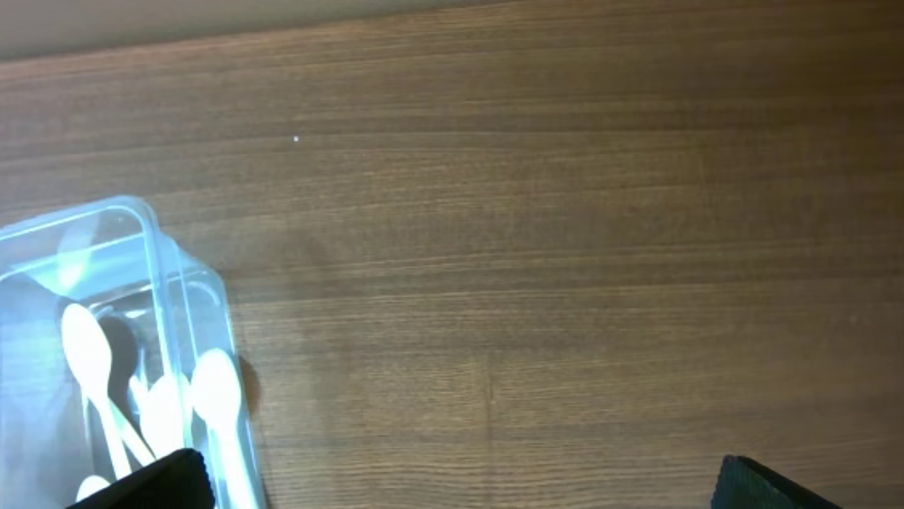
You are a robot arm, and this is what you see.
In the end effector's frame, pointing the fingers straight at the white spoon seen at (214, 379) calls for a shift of 164 mm to the left and 126 mm down.
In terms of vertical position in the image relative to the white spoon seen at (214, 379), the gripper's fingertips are further down.
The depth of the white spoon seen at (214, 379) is 342 mm.
